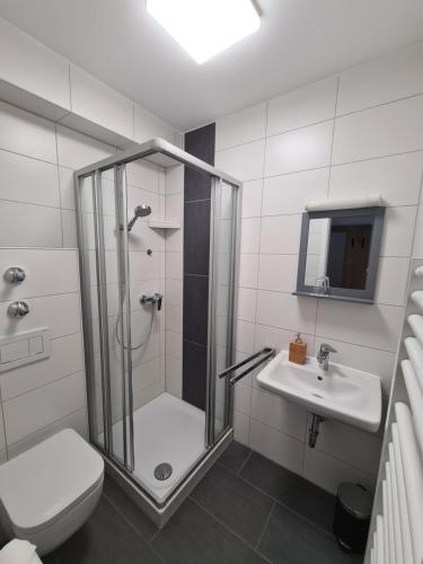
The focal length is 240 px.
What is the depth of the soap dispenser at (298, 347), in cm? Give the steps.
Endpoints: (298, 332), (298, 364)
Actual size ≈ 18.7 cm
Size in the image = 364 − 332 = 32 px
Depth = focal length × actual size ÷ size in the image = 240 × 18.7 ÷ 32 = 140.2 cm
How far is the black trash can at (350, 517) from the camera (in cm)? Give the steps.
Endpoints: (355, 482), (347, 551)
Actual size ≈ 34.7 cm
Size in the image = √((355 − 347)² + (551 − 482)²) = 69 px
Depth = focal length × actual size ÷ size in the image = 240 × 34.7 ÷ 69 = 120.7 cm
